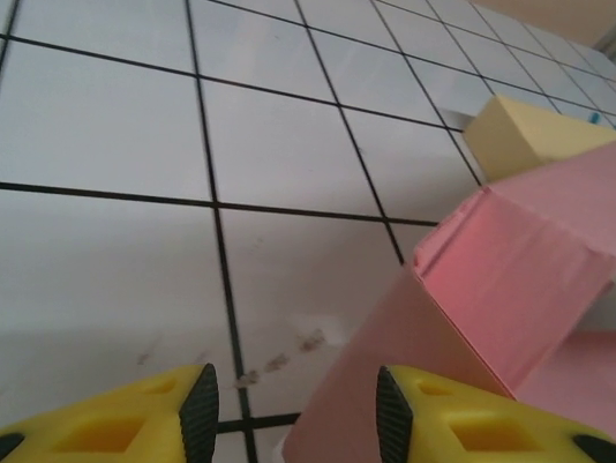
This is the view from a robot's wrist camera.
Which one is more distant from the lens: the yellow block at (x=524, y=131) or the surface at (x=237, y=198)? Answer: the yellow block at (x=524, y=131)
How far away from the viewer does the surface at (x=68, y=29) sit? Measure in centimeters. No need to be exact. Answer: about 25 centimeters
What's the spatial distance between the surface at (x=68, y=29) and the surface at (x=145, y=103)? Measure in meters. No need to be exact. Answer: about 0.07 meters
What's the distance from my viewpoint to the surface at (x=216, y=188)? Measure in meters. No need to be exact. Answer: about 0.22 meters
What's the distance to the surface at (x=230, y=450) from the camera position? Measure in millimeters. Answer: about 154 millimeters
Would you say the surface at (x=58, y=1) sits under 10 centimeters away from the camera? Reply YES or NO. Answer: NO
